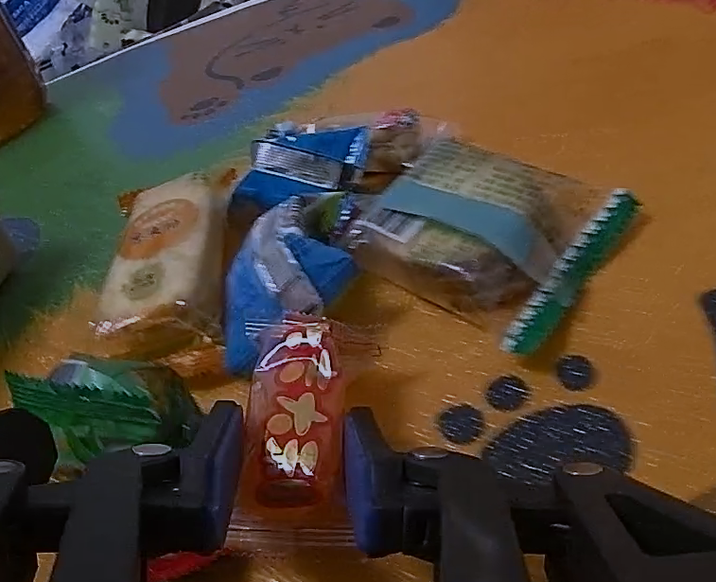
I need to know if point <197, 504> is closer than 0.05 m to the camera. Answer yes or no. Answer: No.
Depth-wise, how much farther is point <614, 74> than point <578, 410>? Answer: ~0.100 m.
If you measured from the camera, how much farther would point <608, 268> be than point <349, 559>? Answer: ~0.041 m.
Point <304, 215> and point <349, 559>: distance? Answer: ~0.101 m.
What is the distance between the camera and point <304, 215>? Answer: ~0.206 m.
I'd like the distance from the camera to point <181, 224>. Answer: ~0.234 m.
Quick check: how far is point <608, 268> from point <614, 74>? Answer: ~0.111 m.
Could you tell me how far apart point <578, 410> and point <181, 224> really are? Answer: ~0.144 m.
